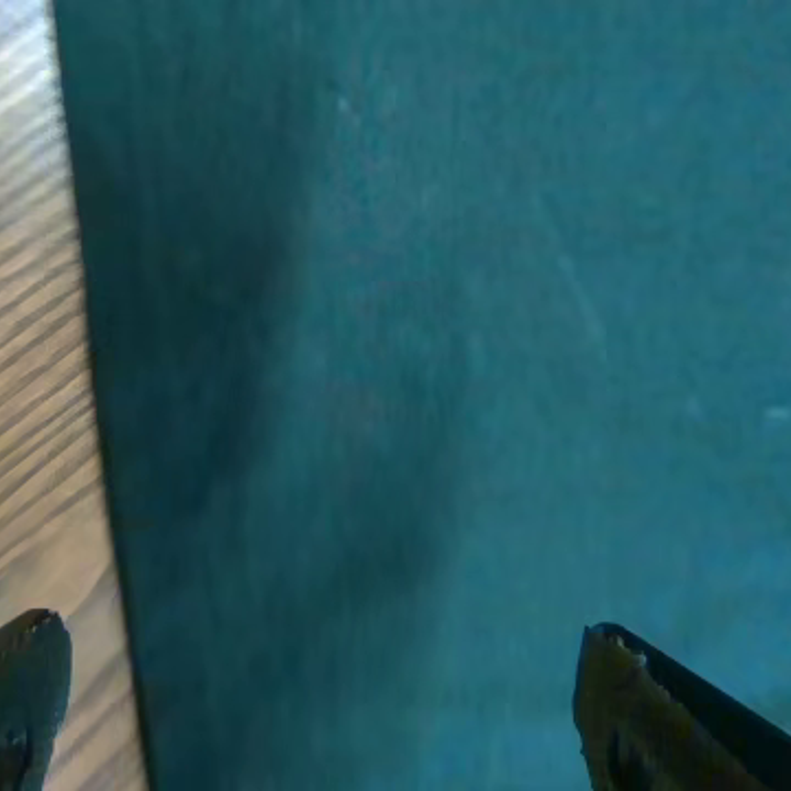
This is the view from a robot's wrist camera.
**Determine the lateral and vertical displacement of the end effector required to align it with the fabric at pixel x=556, y=277 in the gripper's own frame.**
right 0.053 m and up 0.025 m

**Forward gap along the tool axis between gripper tips and the fabric at pixel x=556, y=277?**
0.089 m

